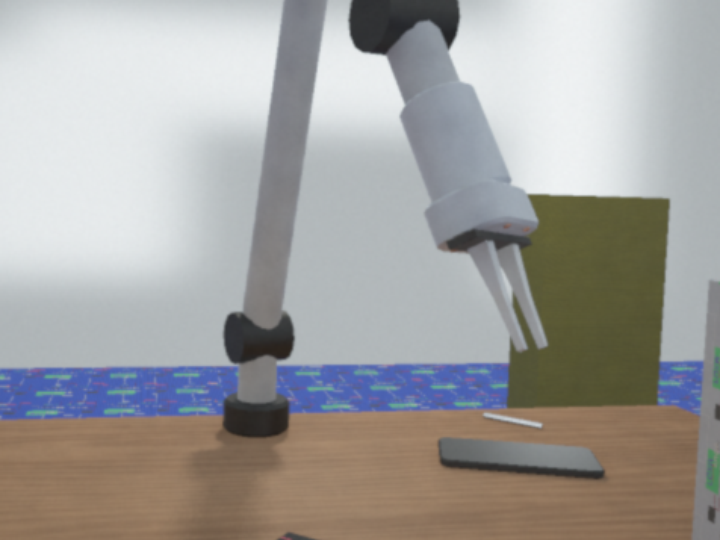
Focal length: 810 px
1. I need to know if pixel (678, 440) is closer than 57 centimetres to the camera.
Nope
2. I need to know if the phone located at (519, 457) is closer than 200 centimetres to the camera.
Yep
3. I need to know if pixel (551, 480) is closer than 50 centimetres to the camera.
Nope
